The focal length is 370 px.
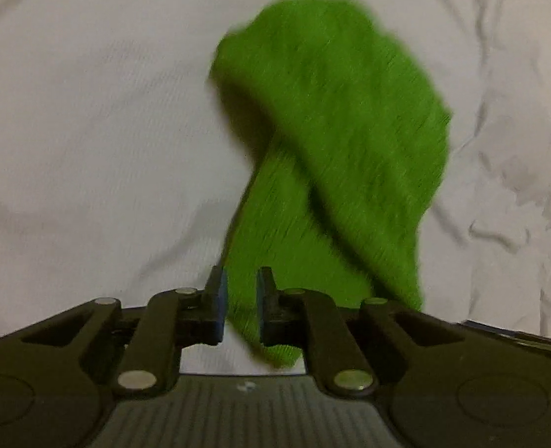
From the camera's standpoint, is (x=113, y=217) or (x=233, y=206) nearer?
(x=113, y=217)

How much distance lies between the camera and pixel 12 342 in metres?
0.062

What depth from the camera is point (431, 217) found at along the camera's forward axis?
1.424 ft

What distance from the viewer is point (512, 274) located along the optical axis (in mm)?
539

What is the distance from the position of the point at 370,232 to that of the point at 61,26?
1.086 feet

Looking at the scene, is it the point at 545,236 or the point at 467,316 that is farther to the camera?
the point at 545,236

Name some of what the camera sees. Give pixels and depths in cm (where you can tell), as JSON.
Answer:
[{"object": "green cloth", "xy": [332, 147]}, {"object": "plain white bedsheet", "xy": [30, 93], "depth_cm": 23.3}]

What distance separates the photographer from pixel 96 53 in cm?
26.2

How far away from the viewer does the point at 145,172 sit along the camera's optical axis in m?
0.280

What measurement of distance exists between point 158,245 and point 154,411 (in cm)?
23.7

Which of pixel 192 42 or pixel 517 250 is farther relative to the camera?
pixel 517 250

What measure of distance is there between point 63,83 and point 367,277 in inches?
12.67

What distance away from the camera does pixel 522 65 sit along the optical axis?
1.850ft

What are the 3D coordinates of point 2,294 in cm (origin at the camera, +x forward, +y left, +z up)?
(21.7, 20.1, -5.8)

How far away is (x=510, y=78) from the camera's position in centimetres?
55.6

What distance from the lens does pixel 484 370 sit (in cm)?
6.0

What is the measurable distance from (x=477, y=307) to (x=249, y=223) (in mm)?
387

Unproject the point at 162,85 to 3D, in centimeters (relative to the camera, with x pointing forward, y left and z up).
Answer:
(29.1, 9.6, 11.8)
